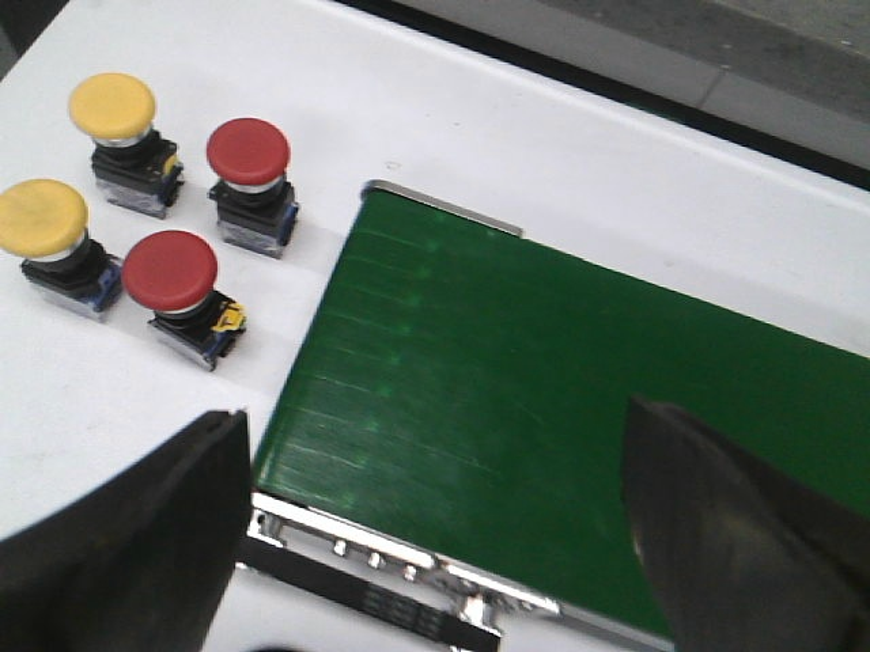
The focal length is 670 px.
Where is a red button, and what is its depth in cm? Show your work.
Position in the image: (170, 268)
Edge pixels: (123, 271), (216, 271)
Size in the image = 216 - 123 = 93 px
Actual size ≈ 3.7 cm
Depth = focal length · actual size / size in the image = 670 · 3.7 / 93 = 26.7 cm
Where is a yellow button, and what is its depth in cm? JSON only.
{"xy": [44, 213], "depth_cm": 28.1}
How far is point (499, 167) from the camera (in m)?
0.424
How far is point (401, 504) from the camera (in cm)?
26.0
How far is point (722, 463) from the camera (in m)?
0.090
